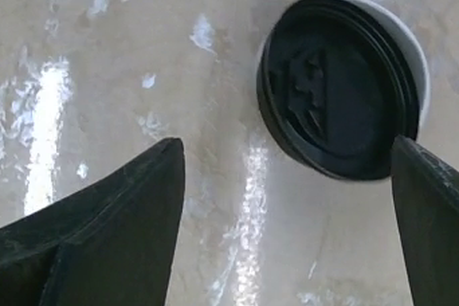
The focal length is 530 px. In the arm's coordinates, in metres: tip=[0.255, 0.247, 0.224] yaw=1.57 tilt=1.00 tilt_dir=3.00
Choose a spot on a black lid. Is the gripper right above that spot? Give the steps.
Black lid: pixel (337, 85)
Where the gripper would land: (223, 145)
Gap right in the image ≈ 0.044 m
Gap up in the image ≈ 0.029 m
Image right, in the arm's axes = (cos(yaw), sin(yaw)) = (cos(1.57), sin(1.57)) = (0.001, 1.000)
Image up, in the arm's axes = (-sin(yaw), cos(yaw)) = (-1.000, 0.001)
Move = gap right * image right + gap up * image up = 0.044 * (0.001, 1.000) + 0.029 * (-1.000, 0.001) = (-0.029, 0.044) m
Goal = tip + move = (0.255, 0.247) + (-0.029, 0.044) = (0.226, 0.291) m
Distance to move = sqrt((-0.029)^2 + 0.044^2) = 0.053 m
Lined up (within 0.02 m)? 0.053 >= 0.02, so no
